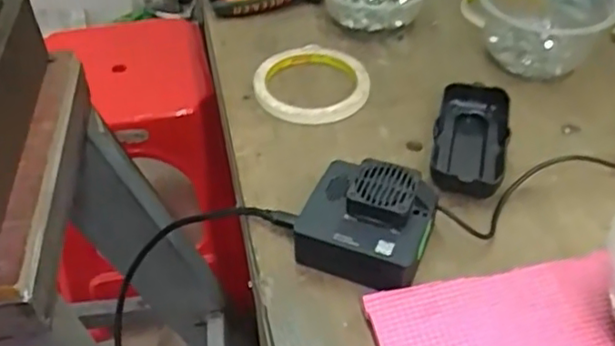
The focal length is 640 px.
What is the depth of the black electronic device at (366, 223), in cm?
41.3
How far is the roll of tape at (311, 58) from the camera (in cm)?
55.0
